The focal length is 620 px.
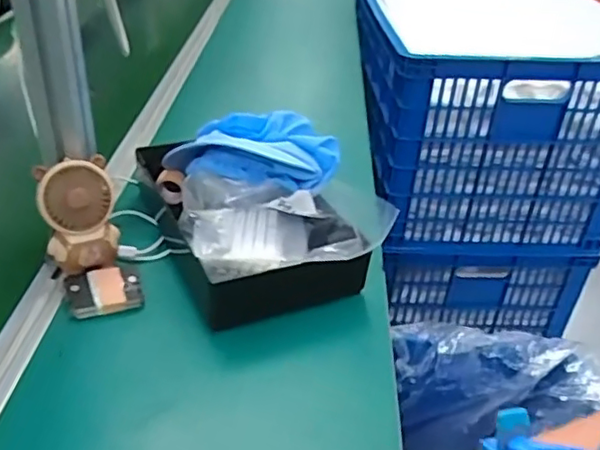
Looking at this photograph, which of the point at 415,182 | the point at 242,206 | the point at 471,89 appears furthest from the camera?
the point at 415,182

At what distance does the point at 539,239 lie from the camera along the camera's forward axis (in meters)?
1.222

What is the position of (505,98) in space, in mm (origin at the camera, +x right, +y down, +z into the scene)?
(344, -213, 1057)

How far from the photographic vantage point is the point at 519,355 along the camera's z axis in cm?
73.6

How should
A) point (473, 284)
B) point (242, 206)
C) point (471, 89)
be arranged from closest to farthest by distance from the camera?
point (242, 206), point (471, 89), point (473, 284)

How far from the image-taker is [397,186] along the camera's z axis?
1167 mm

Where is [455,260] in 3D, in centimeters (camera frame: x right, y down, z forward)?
(30.8, 7.1, 124.7)

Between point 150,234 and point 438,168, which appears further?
point 438,168

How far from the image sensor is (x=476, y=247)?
1228mm

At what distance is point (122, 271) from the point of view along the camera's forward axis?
0.572m

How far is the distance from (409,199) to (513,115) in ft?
0.762

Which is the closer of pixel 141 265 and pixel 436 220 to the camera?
pixel 141 265

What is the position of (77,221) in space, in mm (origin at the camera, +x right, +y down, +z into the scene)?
(-205, -3, 556)

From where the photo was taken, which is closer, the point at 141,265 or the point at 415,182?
the point at 141,265

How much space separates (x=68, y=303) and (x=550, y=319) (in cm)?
108.0

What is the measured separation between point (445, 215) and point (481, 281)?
17.7 cm

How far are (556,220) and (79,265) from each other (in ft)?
3.081

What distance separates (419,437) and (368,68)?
2.494 feet

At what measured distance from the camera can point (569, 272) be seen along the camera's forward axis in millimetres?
1248

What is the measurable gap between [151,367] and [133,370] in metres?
0.015

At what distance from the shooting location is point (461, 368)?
0.725 m

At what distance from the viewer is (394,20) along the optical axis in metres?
2.188

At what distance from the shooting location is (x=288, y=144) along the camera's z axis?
0.632 m
